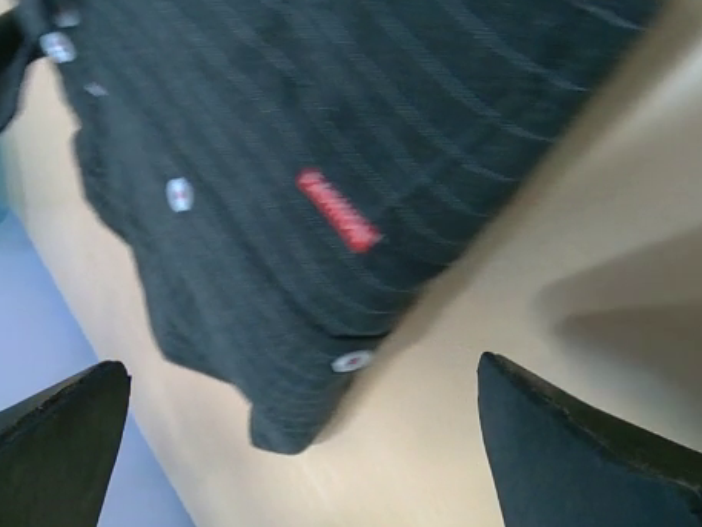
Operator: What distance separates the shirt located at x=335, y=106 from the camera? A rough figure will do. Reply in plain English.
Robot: Roughly 5 inches from the viewpoint.
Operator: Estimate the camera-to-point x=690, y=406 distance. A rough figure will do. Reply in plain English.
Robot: Around 5 inches.
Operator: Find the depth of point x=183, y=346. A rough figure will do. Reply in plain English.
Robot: Depth: 12 inches.
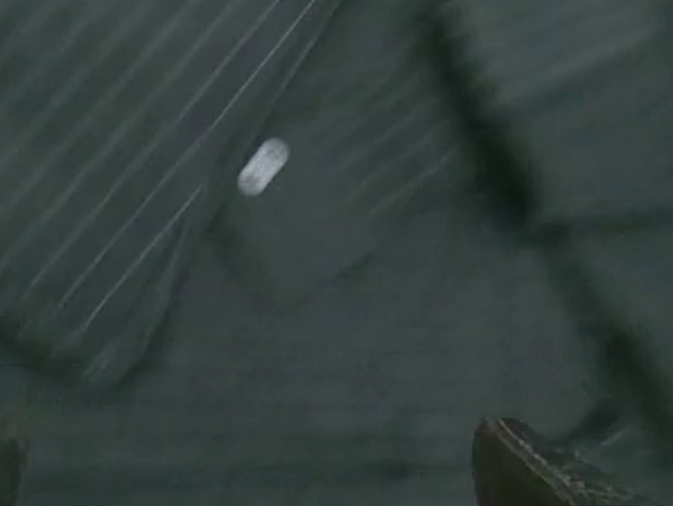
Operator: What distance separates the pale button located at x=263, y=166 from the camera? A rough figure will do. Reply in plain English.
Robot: Roughly 13 inches from the viewpoint.
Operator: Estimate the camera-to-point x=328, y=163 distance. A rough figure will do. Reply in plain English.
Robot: Around 14 inches.
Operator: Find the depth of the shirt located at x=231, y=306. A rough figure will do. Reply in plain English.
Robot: Depth: 12 inches.
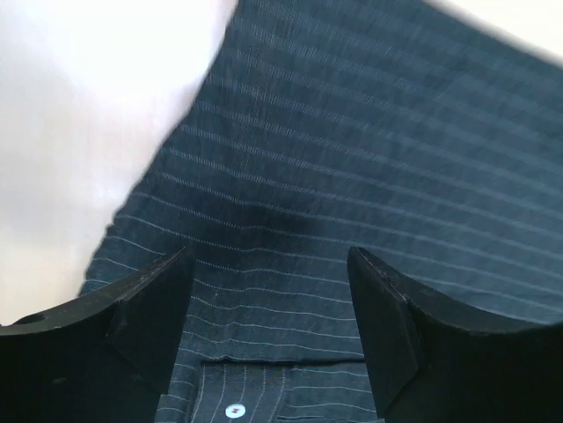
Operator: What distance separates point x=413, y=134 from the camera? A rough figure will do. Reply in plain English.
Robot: Roughly 7 inches from the viewpoint.
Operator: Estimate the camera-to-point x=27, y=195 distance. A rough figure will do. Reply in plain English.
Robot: Around 6 inches.
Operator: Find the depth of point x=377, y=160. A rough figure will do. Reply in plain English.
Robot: Depth: 7 inches.
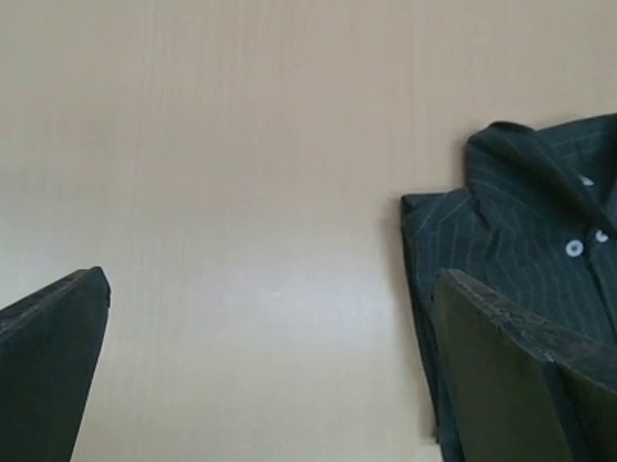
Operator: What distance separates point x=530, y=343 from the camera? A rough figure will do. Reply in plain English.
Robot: Roughly 4 inches from the viewpoint.
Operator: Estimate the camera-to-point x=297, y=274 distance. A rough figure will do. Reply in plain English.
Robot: Around 14 inches.
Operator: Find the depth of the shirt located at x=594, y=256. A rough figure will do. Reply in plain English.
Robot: Depth: 17 inches.
